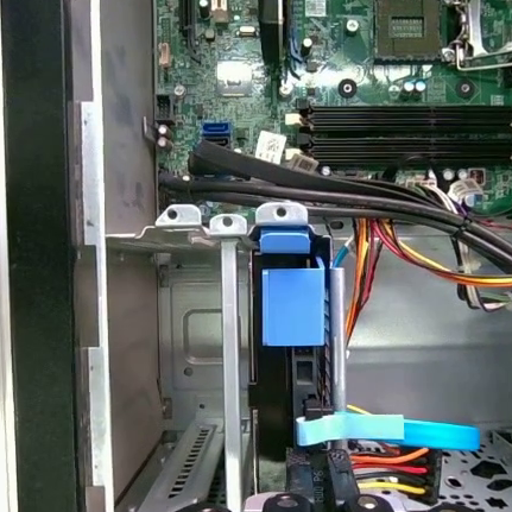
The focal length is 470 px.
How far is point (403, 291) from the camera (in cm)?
31.6
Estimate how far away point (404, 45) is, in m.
0.291
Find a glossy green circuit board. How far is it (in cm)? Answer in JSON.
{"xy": [220, 81], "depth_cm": 29.1}
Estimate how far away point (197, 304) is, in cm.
31.0
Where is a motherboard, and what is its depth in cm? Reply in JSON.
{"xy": [343, 81], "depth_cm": 29.1}
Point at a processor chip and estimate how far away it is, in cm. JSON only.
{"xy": [406, 21], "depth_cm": 29.2}
